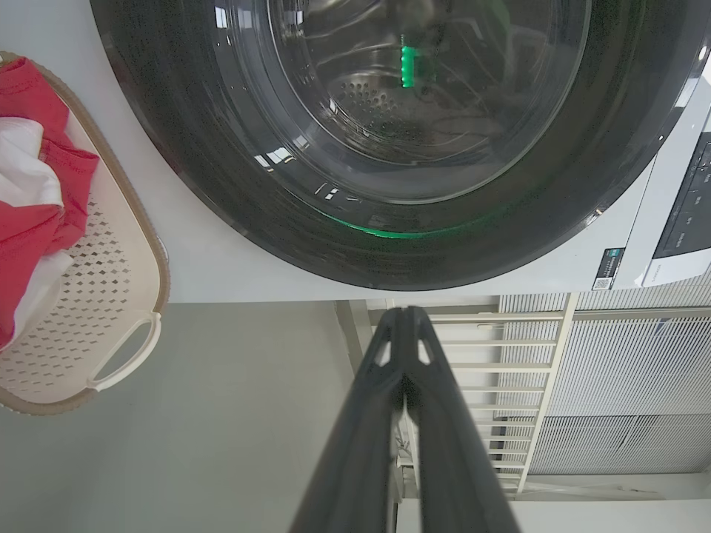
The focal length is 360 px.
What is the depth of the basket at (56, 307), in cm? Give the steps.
True size ≈ 27.8 cm
Edge pixels: (15, 409), (116, 160)
Apparent size = sqrt((116 - 15)^2 + (409 - 160)^2) = 269 px
Depth = focal length * true size / apparent size = 360 * 27.8 / 269 = 37.2 cm
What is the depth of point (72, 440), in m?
0.484
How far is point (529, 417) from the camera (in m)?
1.968
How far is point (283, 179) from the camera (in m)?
0.411
